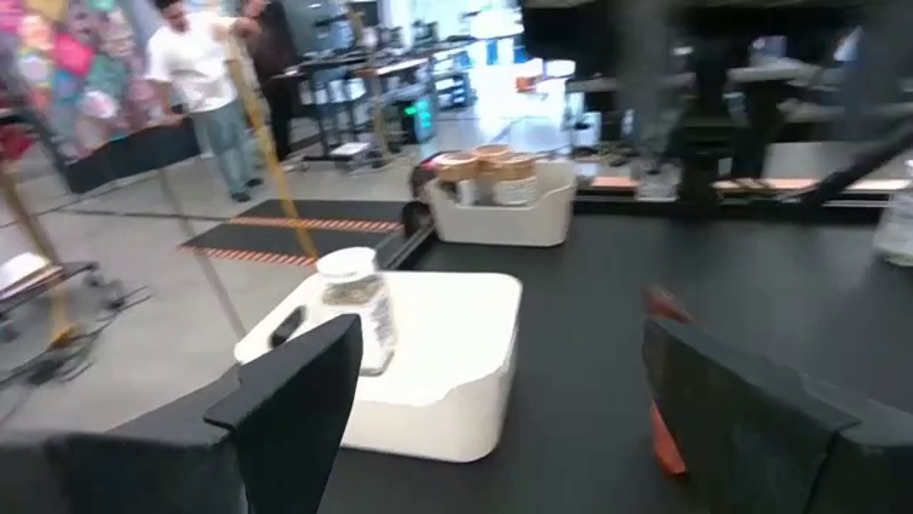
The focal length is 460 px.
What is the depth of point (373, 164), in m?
4.315
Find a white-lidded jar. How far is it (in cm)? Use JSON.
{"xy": [357, 293], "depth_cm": 38.6}
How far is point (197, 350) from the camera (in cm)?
196.1
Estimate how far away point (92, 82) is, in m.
4.035
